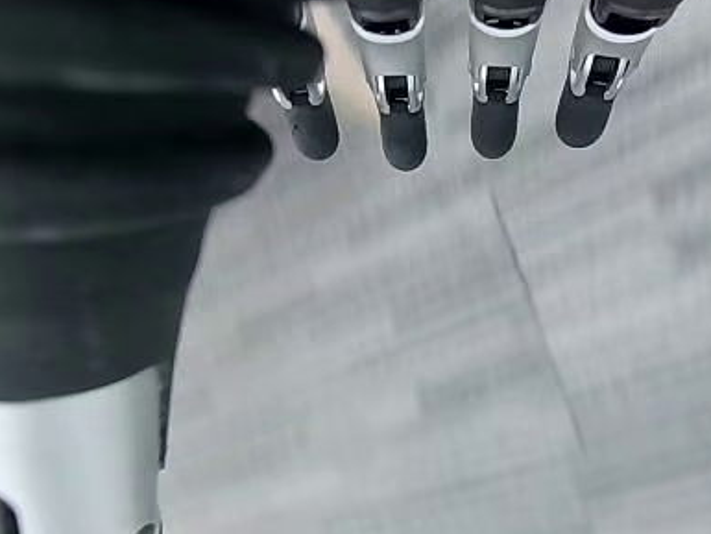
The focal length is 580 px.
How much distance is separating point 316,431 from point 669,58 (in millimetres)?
554

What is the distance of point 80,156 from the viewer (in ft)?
0.178

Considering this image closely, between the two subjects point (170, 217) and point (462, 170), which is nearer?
point (170, 217)

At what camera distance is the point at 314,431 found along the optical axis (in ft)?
2.348

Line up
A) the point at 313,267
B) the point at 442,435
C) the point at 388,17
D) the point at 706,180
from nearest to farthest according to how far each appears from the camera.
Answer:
the point at 388,17 → the point at 706,180 → the point at 442,435 → the point at 313,267

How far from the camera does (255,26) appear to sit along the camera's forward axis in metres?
0.061

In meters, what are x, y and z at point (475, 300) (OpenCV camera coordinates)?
(0.130, 0.036, 0.626)

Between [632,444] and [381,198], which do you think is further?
[381,198]

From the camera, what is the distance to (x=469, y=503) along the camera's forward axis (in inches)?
24.02

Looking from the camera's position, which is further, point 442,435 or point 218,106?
point 442,435

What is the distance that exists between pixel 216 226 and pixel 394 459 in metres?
0.400

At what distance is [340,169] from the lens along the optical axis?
2.389 ft

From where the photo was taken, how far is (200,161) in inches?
2.47

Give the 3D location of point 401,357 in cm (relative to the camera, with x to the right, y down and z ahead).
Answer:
(5.3, 10.4, 66.4)

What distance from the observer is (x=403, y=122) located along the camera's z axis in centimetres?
16.8

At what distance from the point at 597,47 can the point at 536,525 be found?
0.551 m

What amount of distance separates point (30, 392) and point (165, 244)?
0.081 ft

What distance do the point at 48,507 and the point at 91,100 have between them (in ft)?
0.231

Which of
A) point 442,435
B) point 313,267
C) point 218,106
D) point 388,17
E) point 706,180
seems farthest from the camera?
point 313,267

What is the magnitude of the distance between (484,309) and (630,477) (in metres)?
0.212

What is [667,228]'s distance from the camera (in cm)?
54.2

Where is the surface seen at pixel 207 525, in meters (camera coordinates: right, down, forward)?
(-0.198, 0.348, 0.790)

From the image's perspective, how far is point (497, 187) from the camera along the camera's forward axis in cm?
62.5
